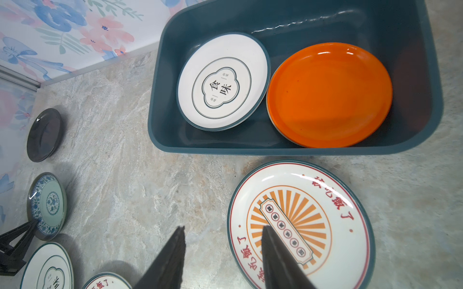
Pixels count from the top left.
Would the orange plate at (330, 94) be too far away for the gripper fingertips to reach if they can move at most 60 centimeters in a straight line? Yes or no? No
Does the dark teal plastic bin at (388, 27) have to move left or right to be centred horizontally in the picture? Left
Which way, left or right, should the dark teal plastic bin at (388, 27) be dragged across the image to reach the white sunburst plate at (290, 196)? Left
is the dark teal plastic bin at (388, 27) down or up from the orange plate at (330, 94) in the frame Up
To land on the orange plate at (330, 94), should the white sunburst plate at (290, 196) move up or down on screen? Up
